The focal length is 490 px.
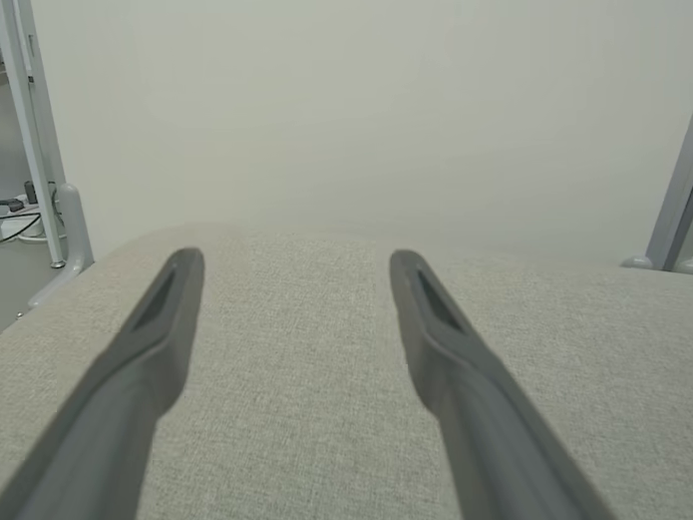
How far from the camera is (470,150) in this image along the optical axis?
685 mm

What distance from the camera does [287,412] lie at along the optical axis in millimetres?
265

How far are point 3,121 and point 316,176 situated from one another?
206.7cm

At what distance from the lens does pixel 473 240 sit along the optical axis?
0.743 metres

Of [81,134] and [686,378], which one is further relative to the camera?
[81,134]

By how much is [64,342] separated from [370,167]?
1.663 ft

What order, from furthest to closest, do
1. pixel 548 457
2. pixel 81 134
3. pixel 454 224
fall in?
pixel 81 134 > pixel 454 224 > pixel 548 457

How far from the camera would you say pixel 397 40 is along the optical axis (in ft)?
2.082

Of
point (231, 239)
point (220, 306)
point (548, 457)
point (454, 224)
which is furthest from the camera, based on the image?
point (454, 224)

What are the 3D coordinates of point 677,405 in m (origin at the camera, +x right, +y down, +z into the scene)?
(0.179, 0.079, 0.277)

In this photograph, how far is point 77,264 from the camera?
924mm

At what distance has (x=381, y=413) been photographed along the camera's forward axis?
267 mm

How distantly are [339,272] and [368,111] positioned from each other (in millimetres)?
361

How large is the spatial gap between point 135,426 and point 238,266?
1.136ft

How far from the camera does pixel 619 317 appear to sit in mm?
356

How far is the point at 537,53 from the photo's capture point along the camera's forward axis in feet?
2.000

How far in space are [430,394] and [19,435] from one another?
25.6 cm

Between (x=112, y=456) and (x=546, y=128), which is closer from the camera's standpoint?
(x=112, y=456)

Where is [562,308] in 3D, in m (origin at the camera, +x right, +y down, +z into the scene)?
(0.155, 0.035, 0.362)

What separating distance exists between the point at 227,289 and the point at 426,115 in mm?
426

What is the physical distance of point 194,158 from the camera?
2.567 feet

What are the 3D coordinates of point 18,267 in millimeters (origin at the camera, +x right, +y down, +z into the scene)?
(-737, 20, 1044)
